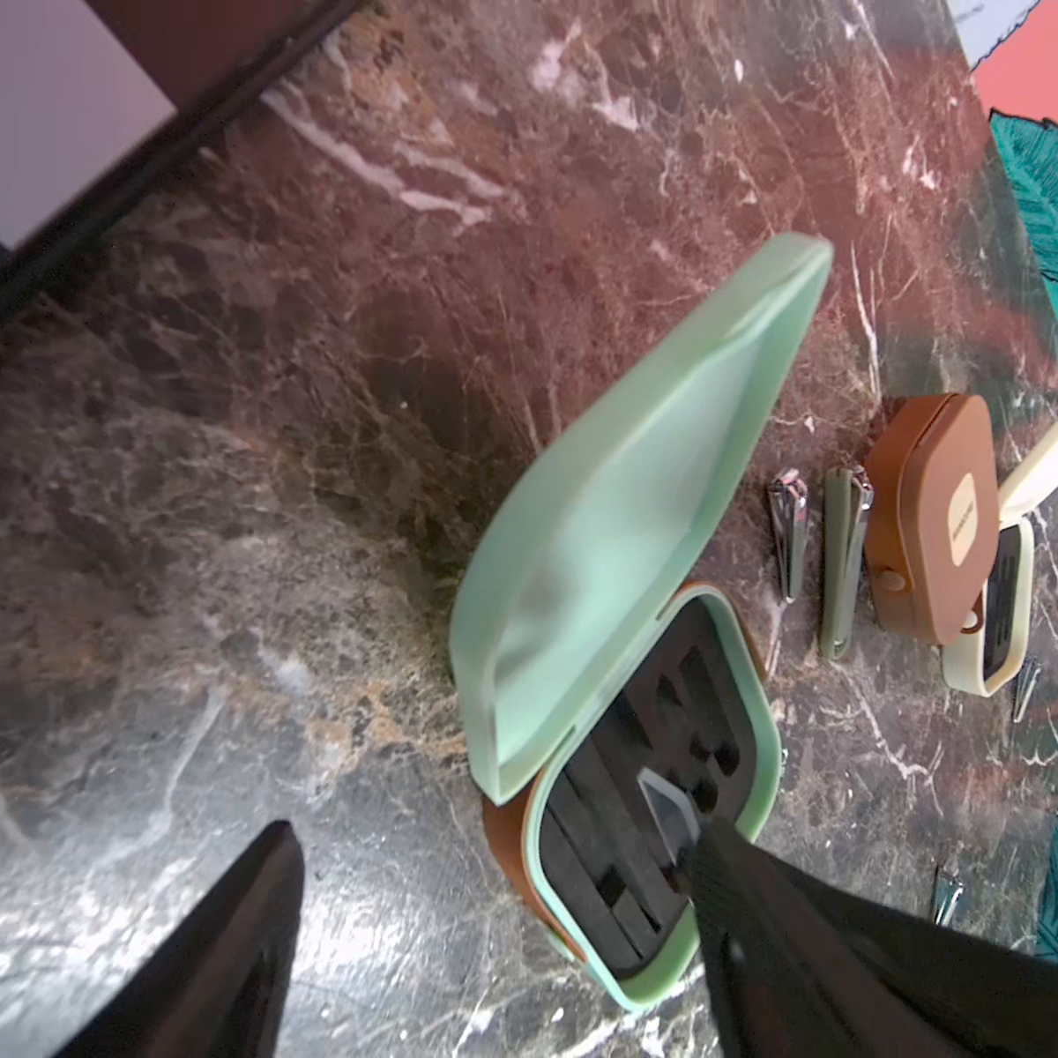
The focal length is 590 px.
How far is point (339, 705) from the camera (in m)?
0.144
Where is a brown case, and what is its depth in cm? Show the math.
Pixel: (934, 531)
Opposite edges: (929, 641), (934, 394)
Apparent span = sqrt((934 - 929)^2 + (641 - 394)^2) = 247 px
Real span: about 12.2 cm
Depth = focal length * real span / apparent span = 590 * 12.2 / 247 = 29.1 cm
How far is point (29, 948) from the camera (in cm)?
11.1
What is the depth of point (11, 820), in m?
0.108
